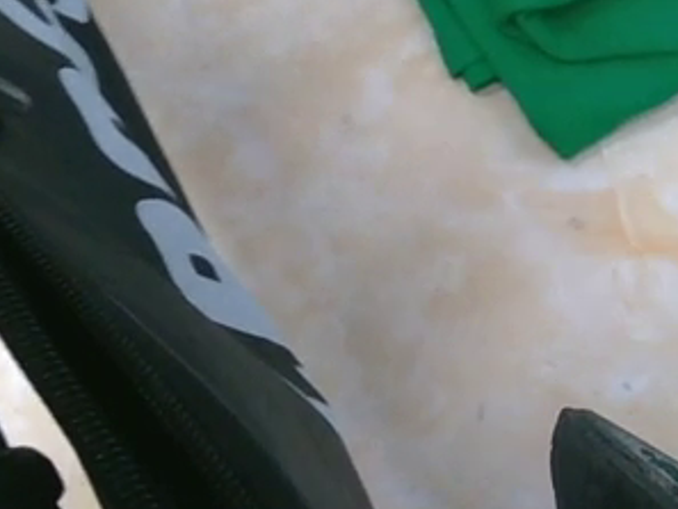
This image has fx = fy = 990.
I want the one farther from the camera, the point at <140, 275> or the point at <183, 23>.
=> the point at <183, 23>
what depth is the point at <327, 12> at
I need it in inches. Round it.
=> 17 in
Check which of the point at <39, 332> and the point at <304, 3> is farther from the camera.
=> the point at <304, 3>
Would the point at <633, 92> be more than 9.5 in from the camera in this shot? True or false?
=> true
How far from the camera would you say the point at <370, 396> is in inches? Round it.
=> 15 in
